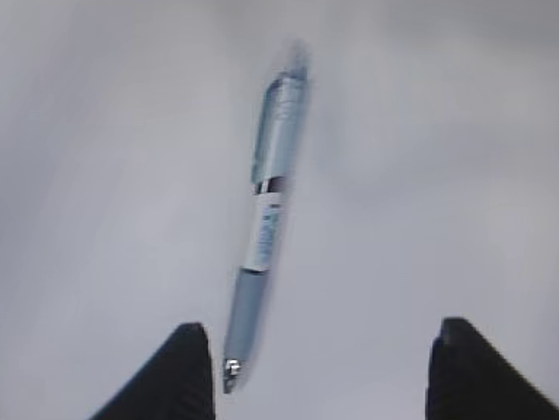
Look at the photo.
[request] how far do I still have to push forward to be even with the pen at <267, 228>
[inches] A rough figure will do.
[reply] 6
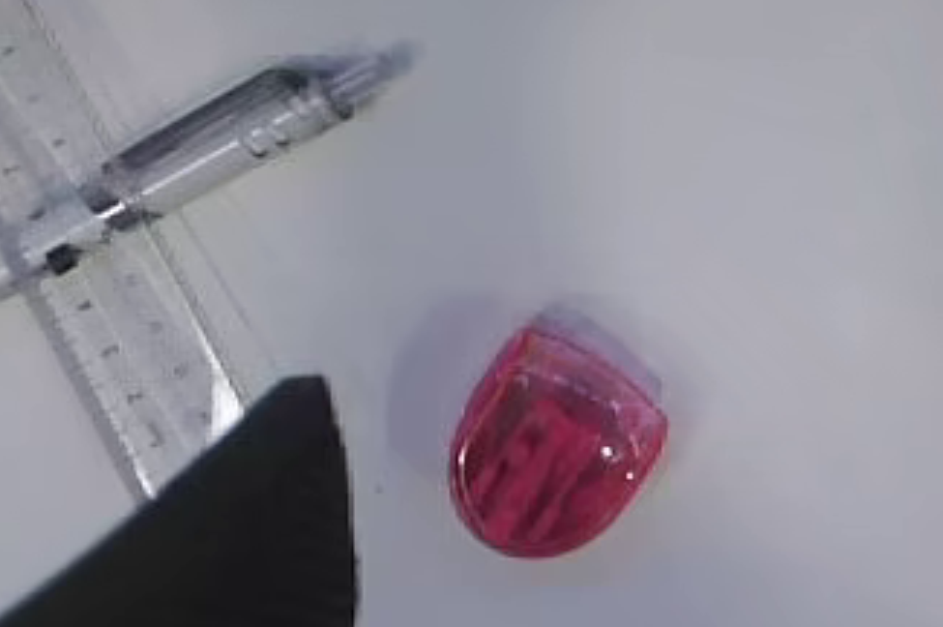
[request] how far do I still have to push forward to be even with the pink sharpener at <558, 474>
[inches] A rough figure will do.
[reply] 5
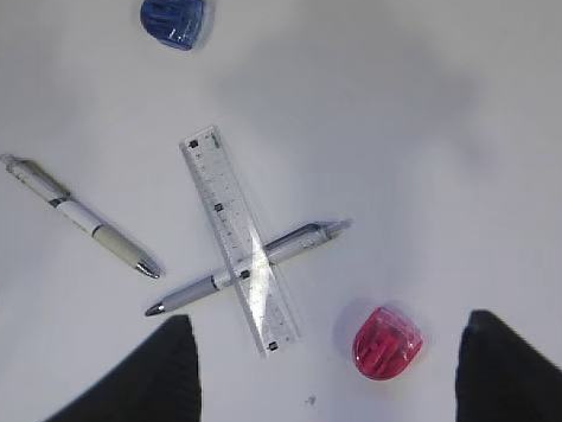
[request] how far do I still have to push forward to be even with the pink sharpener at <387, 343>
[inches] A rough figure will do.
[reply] 8
